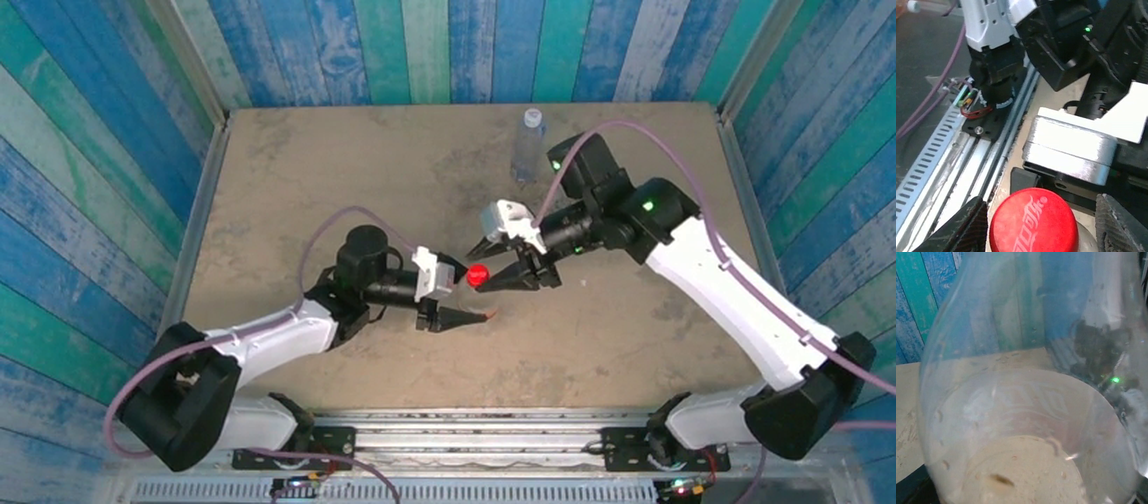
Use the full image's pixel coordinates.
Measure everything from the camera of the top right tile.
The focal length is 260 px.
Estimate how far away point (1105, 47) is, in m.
0.190
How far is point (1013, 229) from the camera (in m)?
0.084
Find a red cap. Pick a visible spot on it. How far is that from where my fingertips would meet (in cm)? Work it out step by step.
Where the fingertips would meet: at (1041, 209), depth ≈ 9.6 cm
Red cap: at (1033, 233), depth ≈ 8.3 cm
Ahead = object depth - fingertip depth = 8.3 - 9.6 = -1.3 cm
Right of the fingertips ≈ -0.3 cm
Down from the fingertips ≈ 0.4 cm
Total distance = sqrt(ahead^2 + right^2 + down^2) = sqrt((-1.3)^2 + (-0.3)^2 + 0.4^2) = 1.4 cm
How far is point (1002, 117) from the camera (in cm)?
49.5
